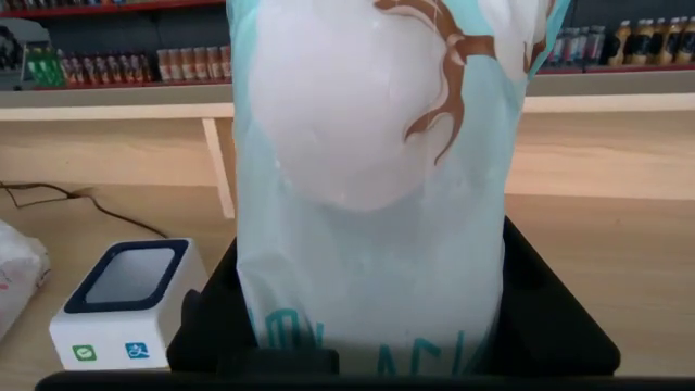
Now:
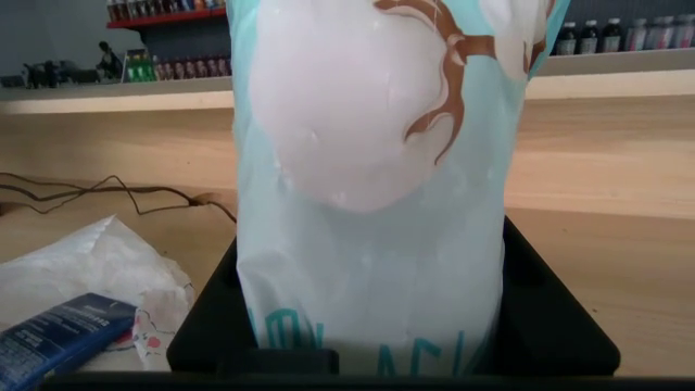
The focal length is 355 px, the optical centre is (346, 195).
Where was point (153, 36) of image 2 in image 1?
[56, 28]
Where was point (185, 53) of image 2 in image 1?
[92, 48]
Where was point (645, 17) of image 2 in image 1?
hidden
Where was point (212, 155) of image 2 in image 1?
[84, 156]
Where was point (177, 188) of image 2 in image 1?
[55, 184]
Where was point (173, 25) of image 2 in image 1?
[77, 18]
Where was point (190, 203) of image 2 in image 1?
[68, 197]
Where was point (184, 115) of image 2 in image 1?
[54, 123]
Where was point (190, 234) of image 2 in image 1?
[59, 220]
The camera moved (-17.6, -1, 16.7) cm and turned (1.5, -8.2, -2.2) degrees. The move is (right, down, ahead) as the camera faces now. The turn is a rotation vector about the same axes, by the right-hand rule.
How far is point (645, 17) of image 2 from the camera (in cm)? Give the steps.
In image 1: hidden, so can't triangulate
Estimated depth ≈ 159.6 cm
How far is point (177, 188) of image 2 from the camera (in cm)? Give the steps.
In image 1: (55, 184)
Lens distortion: small
Corrected for the turn = (55, 184) rotated by (-1.5, 8.2, 2.2) degrees = (132, 185)
Parallax in x = 132 − 177 = -45 px
Pixels from centre = 132 − 346 = -214 px
Depth = (focal length × move right − pixels from centre × move ahead) ÷ parallax = (355 × (-17.6) − (-214) × 16.7) ÷ (-45) = (-6248 − (-3573.8)) ÷ (-45) = -2674.2 ÷ (-45) = 59.4 cm
